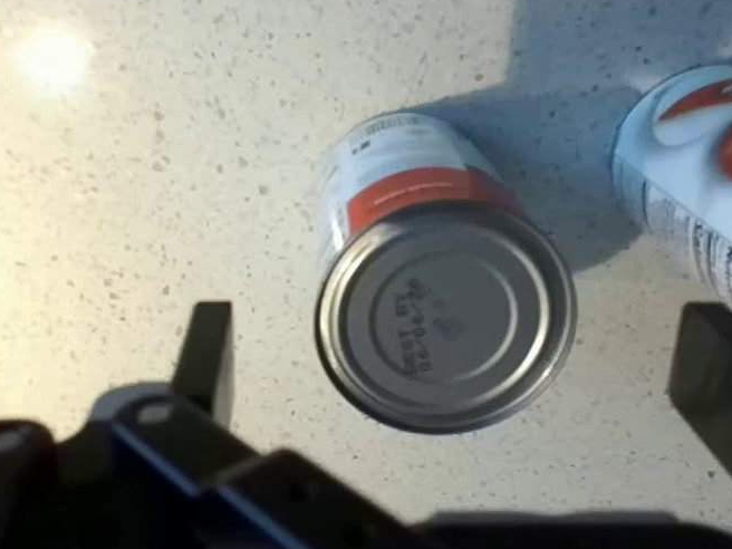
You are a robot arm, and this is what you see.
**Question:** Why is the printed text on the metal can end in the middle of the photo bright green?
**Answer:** The printed text on the metal can end is not bright green; it is dark.

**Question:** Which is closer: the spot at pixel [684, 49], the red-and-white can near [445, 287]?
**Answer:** red-and-white can near [445, 287]

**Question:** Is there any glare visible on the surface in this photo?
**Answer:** Yes, a bright spot of reflected light is visible near the upper left corner.

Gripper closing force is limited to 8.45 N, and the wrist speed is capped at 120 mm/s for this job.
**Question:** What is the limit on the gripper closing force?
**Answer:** 8.45 N

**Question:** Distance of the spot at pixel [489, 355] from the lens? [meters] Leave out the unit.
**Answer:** 0.243

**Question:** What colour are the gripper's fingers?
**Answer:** The gripper's fingers are black.

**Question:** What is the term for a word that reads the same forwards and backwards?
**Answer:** Such a word is called a palindrome.

